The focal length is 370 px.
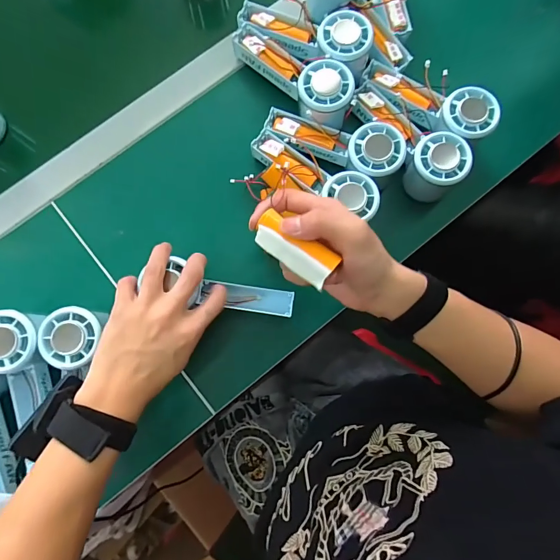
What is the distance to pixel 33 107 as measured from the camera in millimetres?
835

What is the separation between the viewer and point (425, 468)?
30.0 centimetres

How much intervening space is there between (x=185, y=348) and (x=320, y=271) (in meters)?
0.14

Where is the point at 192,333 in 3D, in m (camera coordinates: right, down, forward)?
(-0.078, 0.047, 0.330)

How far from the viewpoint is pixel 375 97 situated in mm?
413

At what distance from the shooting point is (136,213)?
430 millimetres

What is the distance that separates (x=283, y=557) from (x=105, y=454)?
0.18 meters

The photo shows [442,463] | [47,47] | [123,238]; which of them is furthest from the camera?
[47,47]

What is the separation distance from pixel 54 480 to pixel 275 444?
24.9 centimetres

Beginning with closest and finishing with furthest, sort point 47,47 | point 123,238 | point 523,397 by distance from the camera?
point 523,397 < point 123,238 < point 47,47

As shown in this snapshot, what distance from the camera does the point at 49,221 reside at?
0.42m

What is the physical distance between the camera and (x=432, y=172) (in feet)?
1.26

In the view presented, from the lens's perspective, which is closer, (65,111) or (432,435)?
(432,435)

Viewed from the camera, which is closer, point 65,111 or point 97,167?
point 97,167

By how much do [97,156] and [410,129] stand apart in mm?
351

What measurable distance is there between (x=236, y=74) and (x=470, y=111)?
26.6cm

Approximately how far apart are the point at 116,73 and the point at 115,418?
3.131 feet

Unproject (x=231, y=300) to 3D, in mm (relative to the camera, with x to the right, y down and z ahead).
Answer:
(-52, 22, 398)

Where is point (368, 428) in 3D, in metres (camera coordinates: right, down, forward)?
(0.090, 0.152, 0.380)

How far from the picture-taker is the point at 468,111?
0.39m

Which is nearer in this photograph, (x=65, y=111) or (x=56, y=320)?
(x=56, y=320)

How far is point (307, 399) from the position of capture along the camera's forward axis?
19.07 inches

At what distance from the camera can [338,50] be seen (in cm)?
38.9
